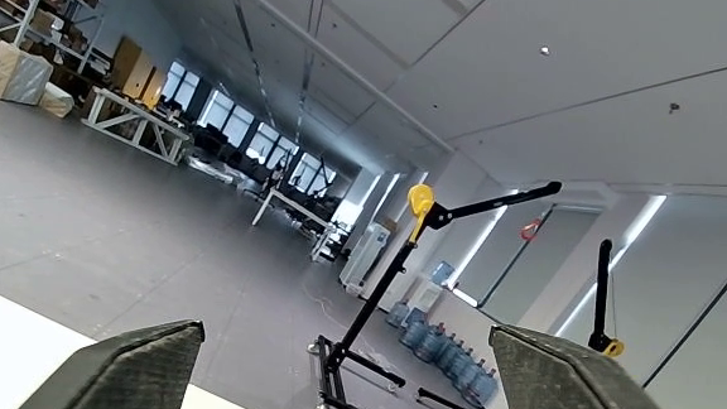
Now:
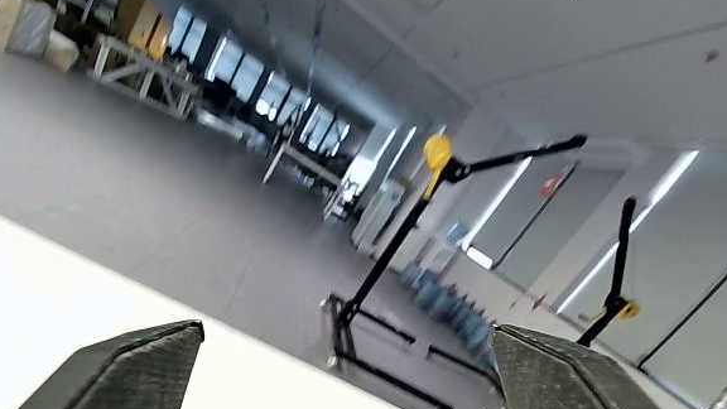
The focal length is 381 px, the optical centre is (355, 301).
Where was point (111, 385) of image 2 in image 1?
on the gripper
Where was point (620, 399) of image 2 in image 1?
on the gripper
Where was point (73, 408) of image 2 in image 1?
on the gripper
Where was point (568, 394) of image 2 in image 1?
on the gripper
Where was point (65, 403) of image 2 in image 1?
on the gripper
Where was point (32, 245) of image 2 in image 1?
[13, 319]
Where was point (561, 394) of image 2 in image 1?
on the gripper
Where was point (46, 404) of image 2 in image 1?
on the gripper
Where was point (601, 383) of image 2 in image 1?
on the gripper
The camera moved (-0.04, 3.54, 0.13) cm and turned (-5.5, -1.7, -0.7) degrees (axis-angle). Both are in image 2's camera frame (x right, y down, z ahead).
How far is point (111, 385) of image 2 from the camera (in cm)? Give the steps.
Match in image 1: it moves with the camera, so can't triangulate
Depth ≈ 6.4 cm
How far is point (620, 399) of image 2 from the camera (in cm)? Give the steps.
Match in image 1: it moves with the camera, so can't triangulate
Depth ≈ 6.1 cm
